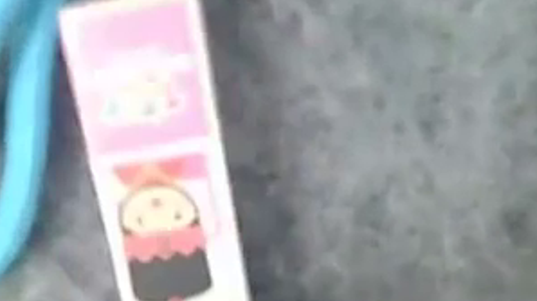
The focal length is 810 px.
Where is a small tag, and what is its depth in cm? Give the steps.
Pixel: (134, 44)
Edges: (107, 232), (233, 210)
Span in the image = √((233 − 107)² + (232 − 210)²) = 128 px
Real span ≈ 1.6 cm
Depth = focal length × real span ÷ span in the image = 810 × 1.6 ÷ 128 = 10.1 cm
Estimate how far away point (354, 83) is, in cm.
11.0
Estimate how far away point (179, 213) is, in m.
0.101
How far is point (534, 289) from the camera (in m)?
0.123
